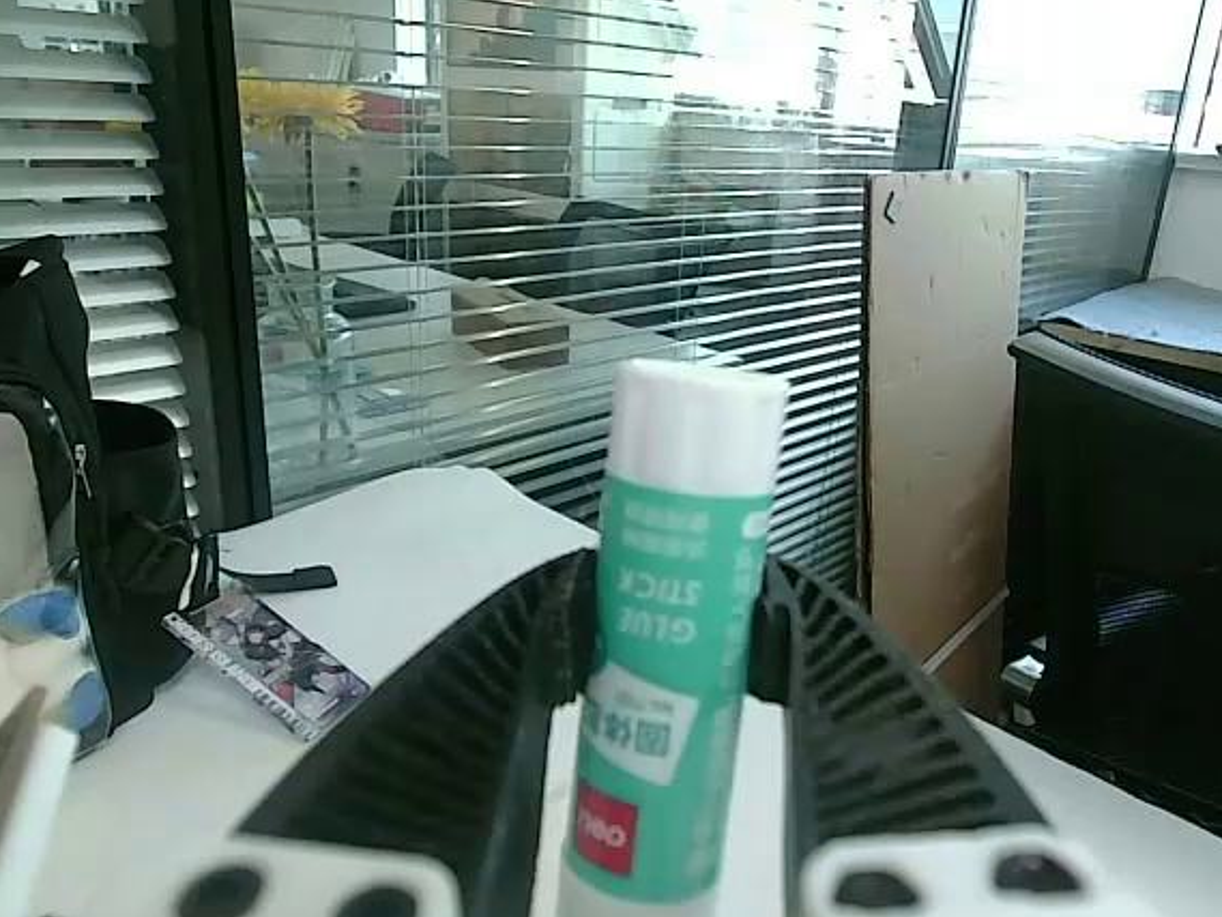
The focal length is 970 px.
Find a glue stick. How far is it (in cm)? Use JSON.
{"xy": [671, 643], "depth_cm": 12.4}
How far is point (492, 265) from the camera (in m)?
0.827
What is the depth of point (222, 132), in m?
0.617
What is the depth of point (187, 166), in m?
0.612
